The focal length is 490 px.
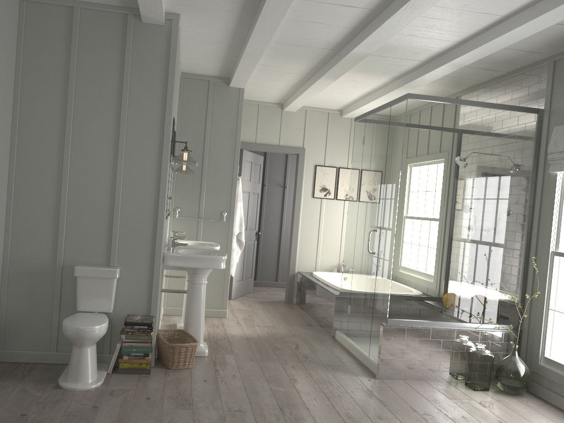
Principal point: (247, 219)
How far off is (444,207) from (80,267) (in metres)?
2.96

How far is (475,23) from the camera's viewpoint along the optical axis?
351cm

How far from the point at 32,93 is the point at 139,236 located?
134 centimetres

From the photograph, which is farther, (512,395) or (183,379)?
(512,395)

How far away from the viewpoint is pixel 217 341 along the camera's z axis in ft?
15.5

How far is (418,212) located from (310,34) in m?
1.71

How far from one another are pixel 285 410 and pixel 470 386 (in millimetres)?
1726

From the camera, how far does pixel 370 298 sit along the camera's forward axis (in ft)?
14.5

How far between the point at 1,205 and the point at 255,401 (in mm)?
2316

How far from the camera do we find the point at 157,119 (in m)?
3.80

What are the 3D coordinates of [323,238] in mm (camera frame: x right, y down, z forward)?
(1073, 271, 6908)

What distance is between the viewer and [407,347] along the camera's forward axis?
402 cm

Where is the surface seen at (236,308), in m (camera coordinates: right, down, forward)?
(-0.16, 1.15, 6.30)

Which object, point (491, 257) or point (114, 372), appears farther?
point (491, 257)

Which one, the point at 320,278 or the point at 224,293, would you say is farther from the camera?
the point at 320,278

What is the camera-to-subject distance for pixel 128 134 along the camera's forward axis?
3779 mm

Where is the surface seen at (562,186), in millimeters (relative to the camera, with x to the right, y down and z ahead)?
(2514, -257, 3888)

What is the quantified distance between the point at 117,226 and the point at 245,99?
3.48 meters

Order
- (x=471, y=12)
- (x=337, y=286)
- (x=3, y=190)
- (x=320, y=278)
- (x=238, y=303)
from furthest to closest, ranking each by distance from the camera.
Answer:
(x=238, y=303) → (x=320, y=278) → (x=337, y=286) → (x=3, y=190) → (x=471, y=12)

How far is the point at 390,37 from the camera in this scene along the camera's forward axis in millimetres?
3656

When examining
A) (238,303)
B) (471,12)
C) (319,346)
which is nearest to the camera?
(471,12)

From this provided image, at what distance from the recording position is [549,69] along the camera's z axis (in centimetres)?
406

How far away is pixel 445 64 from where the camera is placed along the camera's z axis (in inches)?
165
